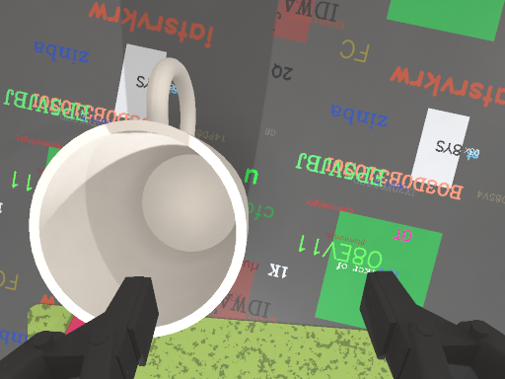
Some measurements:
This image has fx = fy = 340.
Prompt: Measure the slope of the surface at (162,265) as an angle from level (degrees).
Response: ~85°

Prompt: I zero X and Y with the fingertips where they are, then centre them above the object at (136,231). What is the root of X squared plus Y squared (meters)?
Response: ~0.06m

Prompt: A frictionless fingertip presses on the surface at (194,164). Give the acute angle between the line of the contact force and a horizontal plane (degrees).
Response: ~90°

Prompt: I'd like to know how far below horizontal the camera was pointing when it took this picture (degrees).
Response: ~85°

